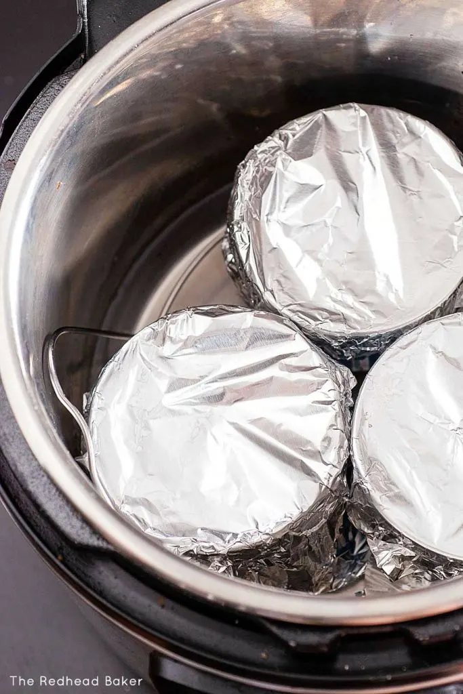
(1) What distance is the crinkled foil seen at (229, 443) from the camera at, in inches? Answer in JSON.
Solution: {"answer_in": 12.2}
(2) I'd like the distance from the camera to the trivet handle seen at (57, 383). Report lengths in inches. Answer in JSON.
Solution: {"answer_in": 12.6}
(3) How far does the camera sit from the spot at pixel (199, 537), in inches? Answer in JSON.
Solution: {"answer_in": 11.5}
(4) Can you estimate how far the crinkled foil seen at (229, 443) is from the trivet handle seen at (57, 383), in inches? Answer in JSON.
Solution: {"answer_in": 2.5}
